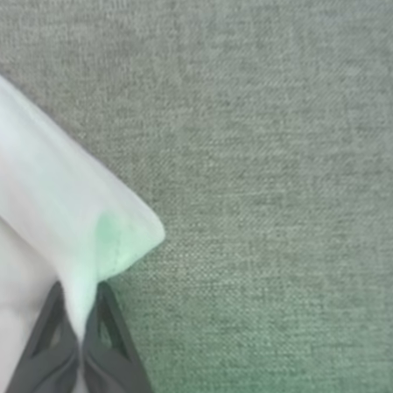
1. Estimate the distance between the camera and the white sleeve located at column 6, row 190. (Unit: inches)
~3.5 in.
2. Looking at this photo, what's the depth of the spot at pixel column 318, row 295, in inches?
~4.2 in.
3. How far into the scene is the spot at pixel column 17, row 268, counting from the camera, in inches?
~3.5 in.
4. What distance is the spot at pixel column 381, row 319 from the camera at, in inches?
~4.2 in.
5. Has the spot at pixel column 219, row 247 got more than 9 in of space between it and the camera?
No.
